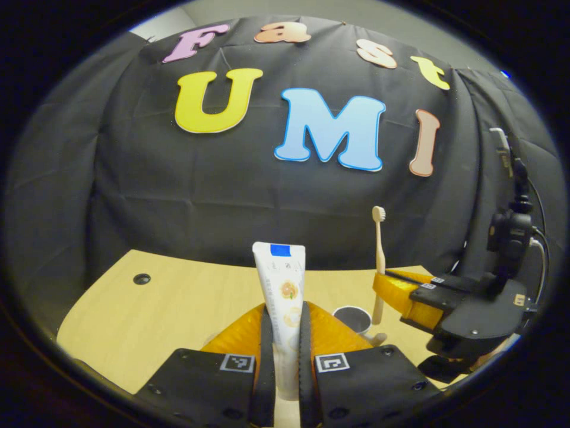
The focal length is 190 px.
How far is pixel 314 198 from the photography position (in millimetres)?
721

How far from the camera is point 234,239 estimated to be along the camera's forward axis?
74.9 centimetres

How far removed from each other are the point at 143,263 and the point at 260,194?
53.3 cm

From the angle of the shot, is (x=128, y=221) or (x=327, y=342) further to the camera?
(x=128, y=221)

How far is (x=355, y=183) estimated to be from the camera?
0.708 meters

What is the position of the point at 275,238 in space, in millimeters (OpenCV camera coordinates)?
(-37, 110, 757)

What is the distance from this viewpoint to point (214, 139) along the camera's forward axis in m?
0.636

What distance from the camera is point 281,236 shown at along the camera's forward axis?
2.485 ft

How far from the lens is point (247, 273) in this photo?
596 millimetres

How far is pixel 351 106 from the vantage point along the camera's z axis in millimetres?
607

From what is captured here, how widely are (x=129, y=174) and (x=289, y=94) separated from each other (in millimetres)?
783

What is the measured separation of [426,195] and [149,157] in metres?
1.277

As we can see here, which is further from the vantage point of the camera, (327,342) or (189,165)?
(189,165)

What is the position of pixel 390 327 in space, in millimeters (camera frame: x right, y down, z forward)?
(281, 333, 355)

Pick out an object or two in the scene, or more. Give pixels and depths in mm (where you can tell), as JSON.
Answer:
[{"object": "toothbrush", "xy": [379, 249]}, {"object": "toothpaste", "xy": [281, 291], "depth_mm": 116}, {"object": "cup", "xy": [353, 318]}]

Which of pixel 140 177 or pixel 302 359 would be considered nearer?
pixel 302 359

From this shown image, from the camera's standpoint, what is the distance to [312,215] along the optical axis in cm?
73.9

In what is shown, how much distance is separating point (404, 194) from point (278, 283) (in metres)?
0.828
